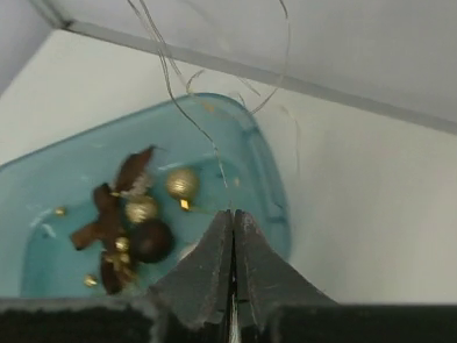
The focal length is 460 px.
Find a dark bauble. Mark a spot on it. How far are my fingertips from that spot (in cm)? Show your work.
Where the fingertips would meet: at (234, 221), depth ≈ 14.9 cm
Dark bauble: at (151, 237), depth ≈ 47.4 cm
Ahead = object depth − fingertip depth = 47.4 − 14.9 = 32.5 cm
Right of the fingertips ≈ -8.8 cm
Down from the fingertips ≈ 5.3 cm
Total distance = √(ahead² + right² + down²) = √(32.5² + (-8.8)² + 5.3²) = 34.1 cm
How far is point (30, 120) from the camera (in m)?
0.68
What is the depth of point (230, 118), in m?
0.48
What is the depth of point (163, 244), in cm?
47.5
